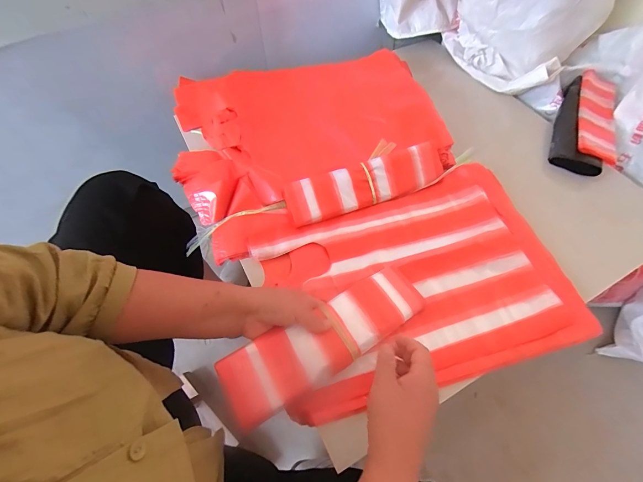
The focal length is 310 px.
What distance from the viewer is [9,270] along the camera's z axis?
0.881ft

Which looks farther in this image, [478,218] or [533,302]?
[478,218]

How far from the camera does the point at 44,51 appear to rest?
60.8cm

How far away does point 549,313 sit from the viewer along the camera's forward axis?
1.549 ft

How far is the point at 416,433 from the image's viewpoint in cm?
31.6

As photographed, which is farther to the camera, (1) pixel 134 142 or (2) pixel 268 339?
(1) pixel 134 142

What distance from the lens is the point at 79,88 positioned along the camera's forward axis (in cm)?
69.1

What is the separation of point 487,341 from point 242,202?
1.541ft

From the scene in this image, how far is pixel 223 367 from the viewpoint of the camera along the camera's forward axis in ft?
1.201

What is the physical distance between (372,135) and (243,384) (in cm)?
50.8

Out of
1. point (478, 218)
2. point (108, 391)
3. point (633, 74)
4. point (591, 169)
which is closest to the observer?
point (108, 391)

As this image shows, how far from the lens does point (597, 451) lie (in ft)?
2.409

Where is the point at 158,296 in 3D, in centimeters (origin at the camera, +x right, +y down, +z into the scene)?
(-18.8, 6.4, 35.7)

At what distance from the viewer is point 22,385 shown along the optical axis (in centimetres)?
21.9

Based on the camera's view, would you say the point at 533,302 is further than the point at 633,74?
No

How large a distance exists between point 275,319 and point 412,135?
45.8 centimetres

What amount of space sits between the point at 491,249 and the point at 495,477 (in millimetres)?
578

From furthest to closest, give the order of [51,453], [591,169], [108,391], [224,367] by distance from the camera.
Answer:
1. [591,169]
2. [224,367]
3. [108,391]
4. [51,453]

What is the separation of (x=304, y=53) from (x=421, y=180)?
547mm

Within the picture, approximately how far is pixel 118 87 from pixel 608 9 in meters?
1.151

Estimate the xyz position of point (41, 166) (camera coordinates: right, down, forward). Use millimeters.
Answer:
(-696, -186, 770)

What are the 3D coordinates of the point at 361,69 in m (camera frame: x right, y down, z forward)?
(0.089, -0.386, 0.697)

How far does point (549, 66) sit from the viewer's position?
70.1 cm
